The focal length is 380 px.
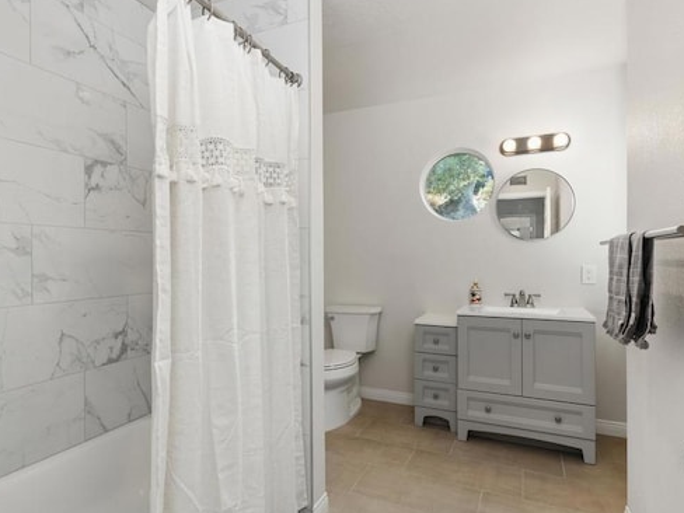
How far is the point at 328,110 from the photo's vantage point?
3.23 meters

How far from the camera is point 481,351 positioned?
239 cm

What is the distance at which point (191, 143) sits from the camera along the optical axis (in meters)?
1.11

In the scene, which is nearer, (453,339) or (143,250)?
(143,250)

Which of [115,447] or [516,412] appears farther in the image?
[516,412]

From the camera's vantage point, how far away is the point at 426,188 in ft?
9.90

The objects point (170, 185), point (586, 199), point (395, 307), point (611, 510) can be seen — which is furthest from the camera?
point (395, 307)

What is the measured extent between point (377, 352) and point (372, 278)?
2.03ft

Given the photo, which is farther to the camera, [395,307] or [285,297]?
[395,307]

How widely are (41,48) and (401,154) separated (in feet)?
7.54

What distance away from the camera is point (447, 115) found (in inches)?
115

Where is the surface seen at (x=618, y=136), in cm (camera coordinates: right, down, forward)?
(182, -79, 248)

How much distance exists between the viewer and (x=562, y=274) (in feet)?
8.51

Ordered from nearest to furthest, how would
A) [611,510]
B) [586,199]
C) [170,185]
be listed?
1. [170,185]
2. [611,510]
3. [586,199]

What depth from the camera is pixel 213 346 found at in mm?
1198

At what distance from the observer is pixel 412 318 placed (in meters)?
3.04

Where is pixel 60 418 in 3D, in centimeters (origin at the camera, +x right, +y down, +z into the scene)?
(-113, 65, 153)

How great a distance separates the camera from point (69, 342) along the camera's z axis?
61.3 inches

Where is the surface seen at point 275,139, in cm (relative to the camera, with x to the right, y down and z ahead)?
(-26, -46, 148)

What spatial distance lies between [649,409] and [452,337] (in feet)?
4.16

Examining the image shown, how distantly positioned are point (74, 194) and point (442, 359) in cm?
228

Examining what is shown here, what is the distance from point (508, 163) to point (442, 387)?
1.67 metres

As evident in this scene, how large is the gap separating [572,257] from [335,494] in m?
2.11
